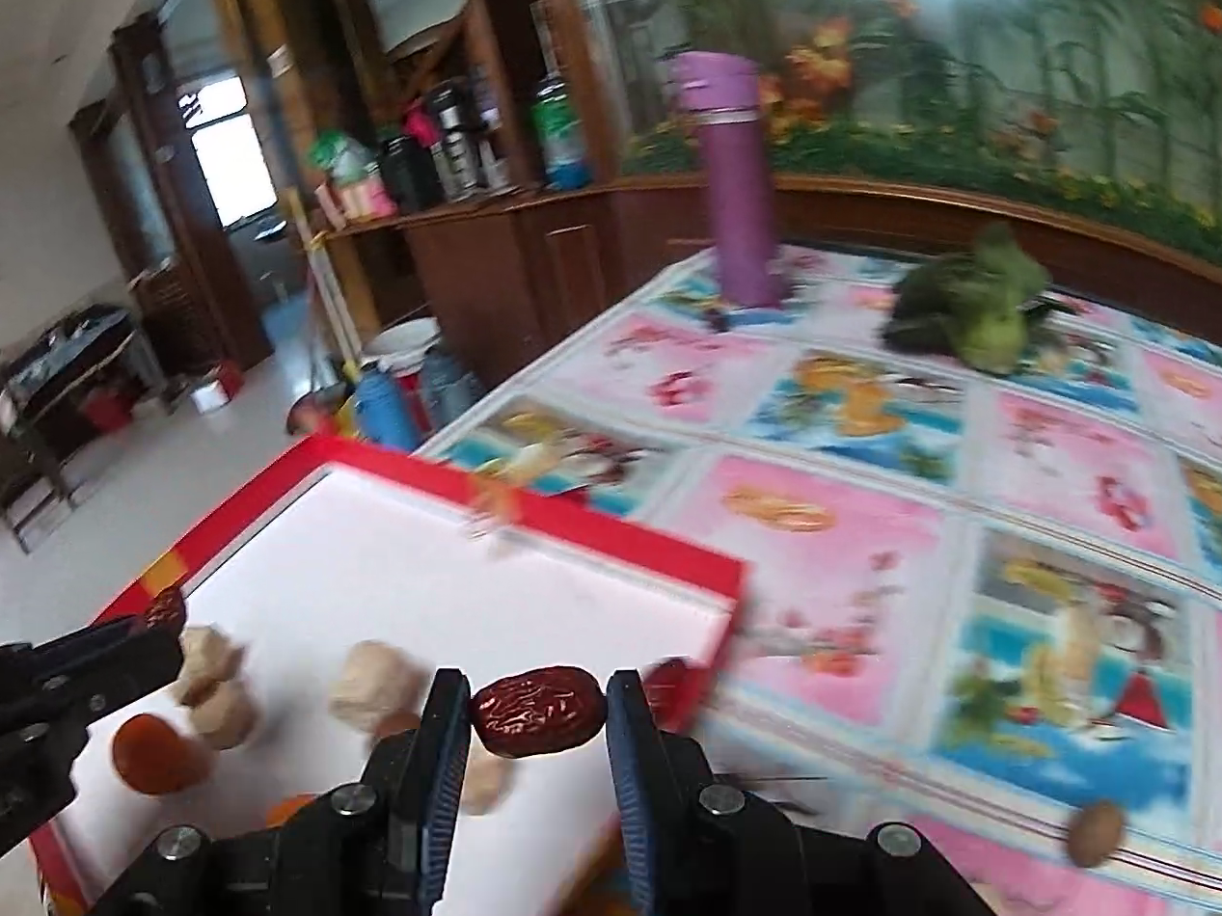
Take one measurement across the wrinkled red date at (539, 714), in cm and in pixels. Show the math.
Real size: about 1.7 cm
Opposite edges: (530, 671), (547, 752)
Size in pixels = sqrt((547 - 530)^2 + (752 - 671)^2) = 83 px
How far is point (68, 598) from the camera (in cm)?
179.0
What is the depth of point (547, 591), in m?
0.249
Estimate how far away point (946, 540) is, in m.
0.223
